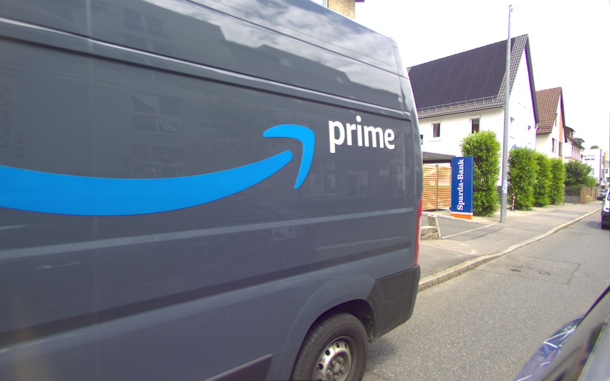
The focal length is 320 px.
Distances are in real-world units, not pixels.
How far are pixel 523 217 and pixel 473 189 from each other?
10.9 feet

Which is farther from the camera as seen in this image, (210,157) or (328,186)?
(328,186)

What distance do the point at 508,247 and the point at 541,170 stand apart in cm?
1798

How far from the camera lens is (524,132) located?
85.2 feet

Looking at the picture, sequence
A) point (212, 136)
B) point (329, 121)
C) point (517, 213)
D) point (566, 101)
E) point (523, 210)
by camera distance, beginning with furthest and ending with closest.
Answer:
point (566, 101)
point (523, 210)
point (517, 213)
point (329, 121)
point (212, 136)

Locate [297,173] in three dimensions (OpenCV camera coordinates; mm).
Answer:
(-22, -80, 1929)

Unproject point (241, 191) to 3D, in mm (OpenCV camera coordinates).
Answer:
(-306, 24, 1640)

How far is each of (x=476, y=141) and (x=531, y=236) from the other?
5245 mm

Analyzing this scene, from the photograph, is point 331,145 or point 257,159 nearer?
point 257,159

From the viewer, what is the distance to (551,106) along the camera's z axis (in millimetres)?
35158

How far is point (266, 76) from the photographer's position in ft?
5.16

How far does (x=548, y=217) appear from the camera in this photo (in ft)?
46.2

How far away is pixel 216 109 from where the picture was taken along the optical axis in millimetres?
1385

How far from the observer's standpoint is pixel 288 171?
5.21ft

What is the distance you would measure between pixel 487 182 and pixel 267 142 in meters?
14.6

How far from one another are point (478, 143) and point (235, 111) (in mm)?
14659

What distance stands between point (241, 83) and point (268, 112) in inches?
7.1

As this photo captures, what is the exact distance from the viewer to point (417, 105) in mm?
2547

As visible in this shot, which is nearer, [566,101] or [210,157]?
[210,157]

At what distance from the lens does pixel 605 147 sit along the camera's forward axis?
7574 cm

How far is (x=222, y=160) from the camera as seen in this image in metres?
1.45

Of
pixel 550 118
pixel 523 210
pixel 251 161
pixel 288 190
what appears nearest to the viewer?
pixel 251 161

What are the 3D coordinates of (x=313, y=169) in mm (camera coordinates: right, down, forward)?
(74, -99, 1868)
